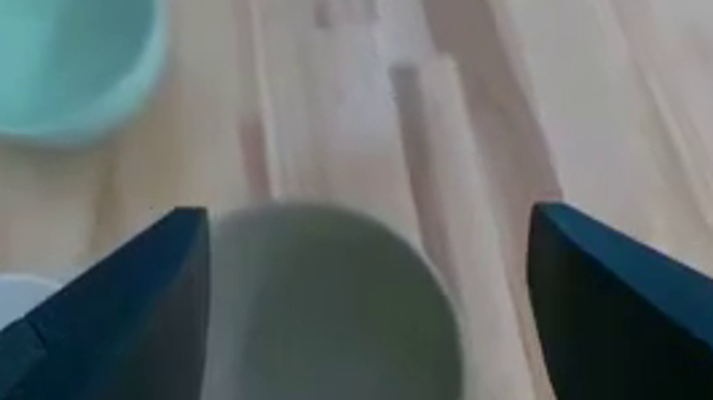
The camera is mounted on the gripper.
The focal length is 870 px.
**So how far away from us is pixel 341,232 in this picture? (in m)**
approximately 0.388 meters

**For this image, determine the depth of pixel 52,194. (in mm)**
approximately 579 millimeters

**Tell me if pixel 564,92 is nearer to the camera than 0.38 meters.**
no

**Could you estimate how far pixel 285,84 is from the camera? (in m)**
approximately 0.591 meters

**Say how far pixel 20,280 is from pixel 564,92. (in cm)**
approximately 34.9 centimeters

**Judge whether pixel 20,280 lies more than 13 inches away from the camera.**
yes

